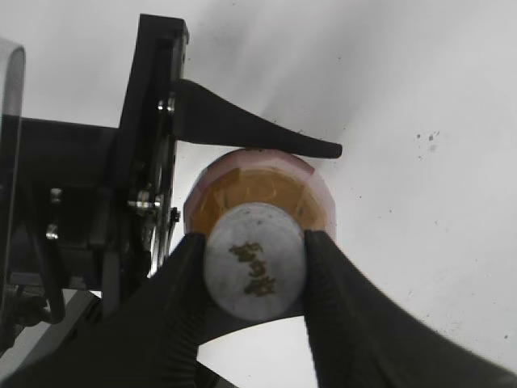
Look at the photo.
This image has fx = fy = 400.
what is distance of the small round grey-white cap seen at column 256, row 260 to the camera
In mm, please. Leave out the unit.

105

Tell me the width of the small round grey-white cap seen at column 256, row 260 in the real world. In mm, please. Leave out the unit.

28

